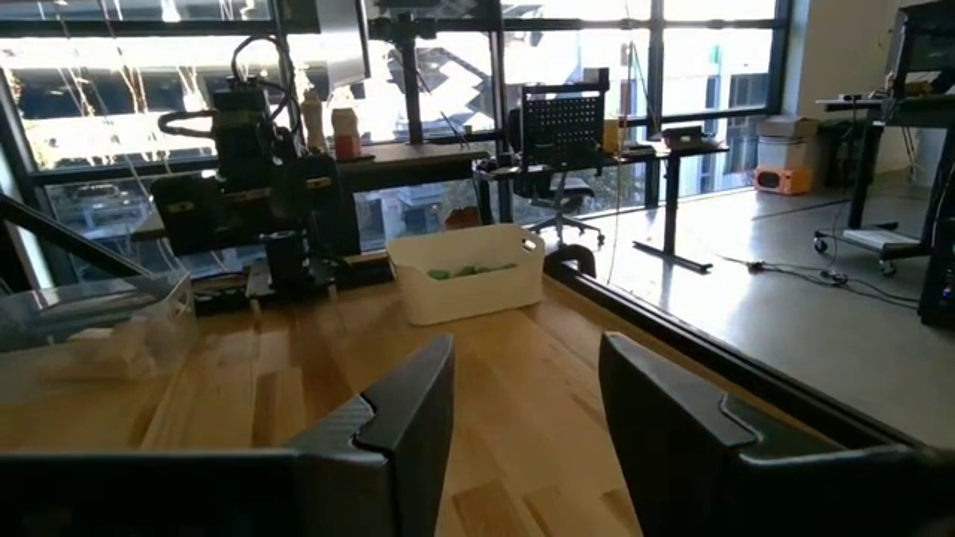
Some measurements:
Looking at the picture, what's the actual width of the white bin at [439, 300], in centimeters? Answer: Around 18.5 centimeters
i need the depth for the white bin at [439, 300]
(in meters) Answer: Around 0.595 meters
